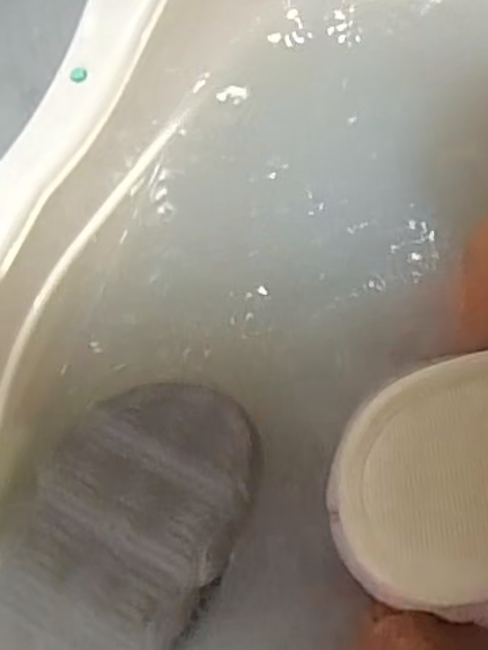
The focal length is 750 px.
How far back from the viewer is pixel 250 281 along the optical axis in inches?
19.39

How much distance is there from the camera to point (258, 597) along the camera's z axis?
0.463 meters

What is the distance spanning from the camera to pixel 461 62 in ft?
1.599

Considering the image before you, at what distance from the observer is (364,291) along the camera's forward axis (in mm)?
484

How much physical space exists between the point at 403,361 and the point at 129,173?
0.713ft

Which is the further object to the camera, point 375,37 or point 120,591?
point 375,37

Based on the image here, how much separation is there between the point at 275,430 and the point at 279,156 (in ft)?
0.578

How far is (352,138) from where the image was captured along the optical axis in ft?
1.617

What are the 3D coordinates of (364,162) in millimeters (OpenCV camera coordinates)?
(81, -109, 492)

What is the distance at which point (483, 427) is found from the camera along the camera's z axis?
0.422 meters

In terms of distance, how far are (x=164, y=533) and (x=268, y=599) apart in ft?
0.248

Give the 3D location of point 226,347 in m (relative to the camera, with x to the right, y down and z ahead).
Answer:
(-0.010, 0.012, 0.488)

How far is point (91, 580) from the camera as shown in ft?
1.431

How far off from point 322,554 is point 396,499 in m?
0.068

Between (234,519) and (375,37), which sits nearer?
(234,519)

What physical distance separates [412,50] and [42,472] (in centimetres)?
35.5

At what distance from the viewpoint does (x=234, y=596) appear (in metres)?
0.465

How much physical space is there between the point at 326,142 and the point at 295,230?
0.064 metres

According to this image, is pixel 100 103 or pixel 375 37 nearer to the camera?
pixel 100 103

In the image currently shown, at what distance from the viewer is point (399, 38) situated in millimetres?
492

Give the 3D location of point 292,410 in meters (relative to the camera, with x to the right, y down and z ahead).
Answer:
(0.031, 0.050, 0.485)
